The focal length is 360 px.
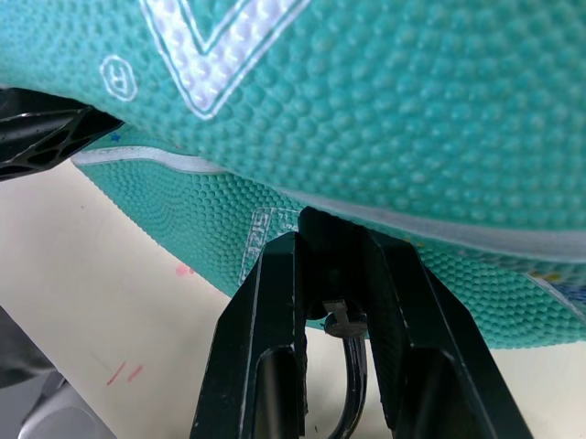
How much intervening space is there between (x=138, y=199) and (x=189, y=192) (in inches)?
0.94

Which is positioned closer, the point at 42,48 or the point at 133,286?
the point at 42,48

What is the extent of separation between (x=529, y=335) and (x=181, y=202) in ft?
0.370

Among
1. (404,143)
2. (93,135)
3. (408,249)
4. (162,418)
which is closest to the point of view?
(404,143)

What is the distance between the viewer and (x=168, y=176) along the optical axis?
122mm

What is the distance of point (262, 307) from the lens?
67 millimetres

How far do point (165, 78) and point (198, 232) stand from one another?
0.238 feet

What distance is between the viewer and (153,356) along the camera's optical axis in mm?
229

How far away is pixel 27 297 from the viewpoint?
10.19 inches

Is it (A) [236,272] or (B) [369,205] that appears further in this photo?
(A) [236,272]

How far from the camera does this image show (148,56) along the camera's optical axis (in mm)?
60

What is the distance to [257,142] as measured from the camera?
6.1 centimetres

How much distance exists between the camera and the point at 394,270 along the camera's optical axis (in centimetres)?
7.1

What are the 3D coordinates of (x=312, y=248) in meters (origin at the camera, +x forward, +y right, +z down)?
(0.089, 0.005, 0.008)

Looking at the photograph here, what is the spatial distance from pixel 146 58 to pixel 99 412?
0.264 meters

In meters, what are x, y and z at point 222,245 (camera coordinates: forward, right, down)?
(0.126, -0.024, 0.010)

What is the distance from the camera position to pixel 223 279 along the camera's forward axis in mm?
130

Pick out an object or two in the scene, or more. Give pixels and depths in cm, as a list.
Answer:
- black fitting (337, 315): 8.9 cm
